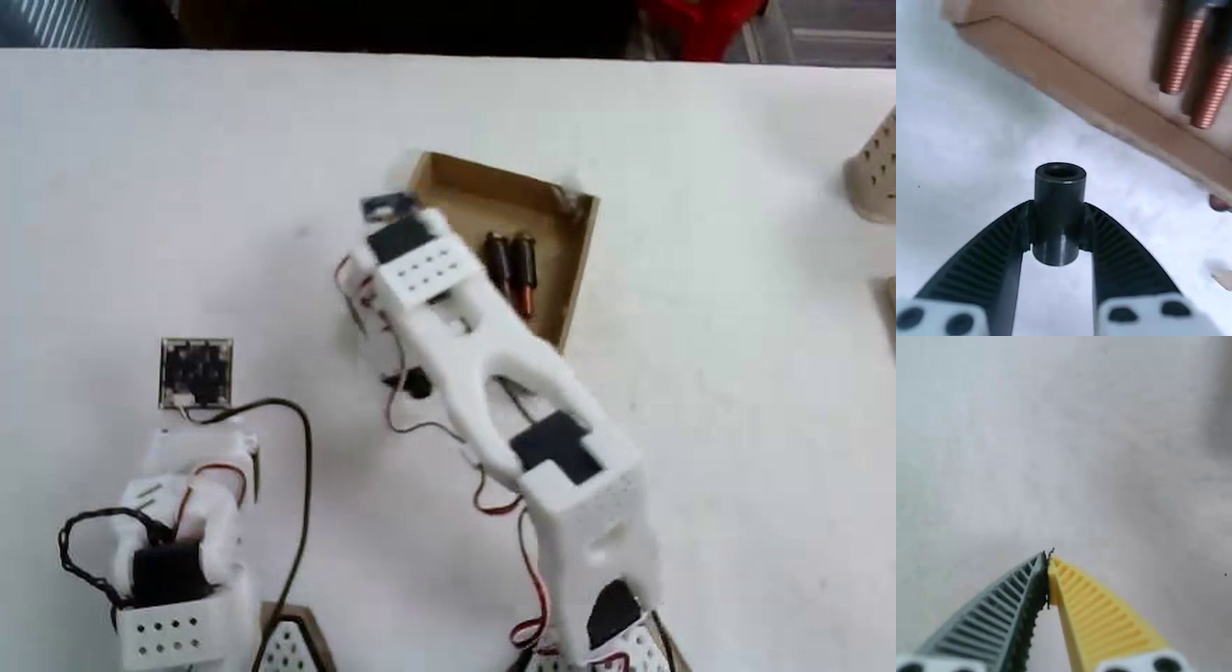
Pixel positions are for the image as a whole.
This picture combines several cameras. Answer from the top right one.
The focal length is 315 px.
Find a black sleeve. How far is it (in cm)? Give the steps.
Pixel: (1060, 188)
Edges: (1056, 265), (1061, 162)
Size in pixels = sqrt((1061 - 1056)^2 + (265 - 162)^2) = 103 px
Physical size ≈ 4.1 cm
Depth = focal length * physical size / size in pixels = 315 * 4.1 / 103 = 12.5 cm
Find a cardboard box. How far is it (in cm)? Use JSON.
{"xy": [1115, 119], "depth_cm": 10.8}
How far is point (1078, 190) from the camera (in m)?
0.12
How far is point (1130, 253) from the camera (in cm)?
10.1
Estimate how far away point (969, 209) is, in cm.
18.1
